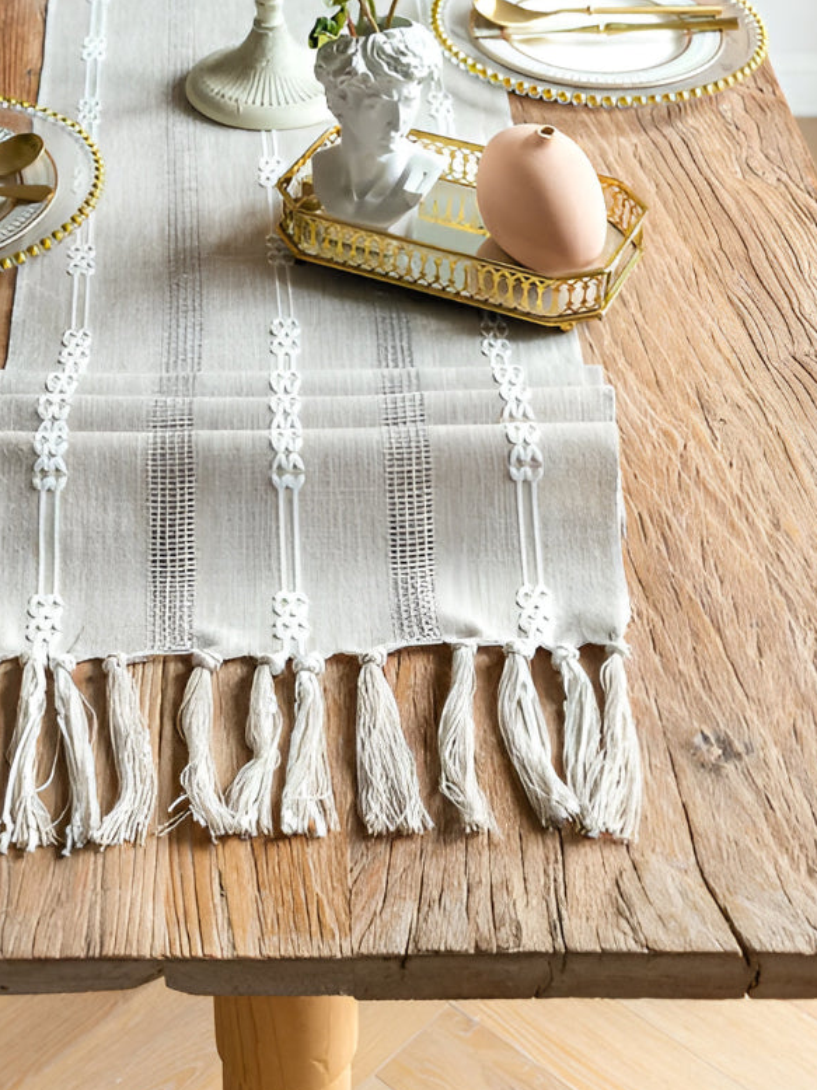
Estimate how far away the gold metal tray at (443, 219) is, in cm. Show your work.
Edges: (277, 179), (633, 268)
Actual span ≈ 23.8 cm
Span in the image = √((633 - 277)² + (268 - 179)²) = 367 px
Focal length ≈ 1490 px
Distance from the camera = focal length × actual span / span in the image = 1490 × 23.8 / 367 = 96.6 cm
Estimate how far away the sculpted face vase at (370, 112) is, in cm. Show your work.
Edges: (379, 29), (379, 229)
Actual span ≈ 12.9 cm
Span in the image = 229 - 29 = 200 px
Distance from the camera = focal length × actual span / span in the image = 1490 × 12.9 / 200 = 96.1 cm
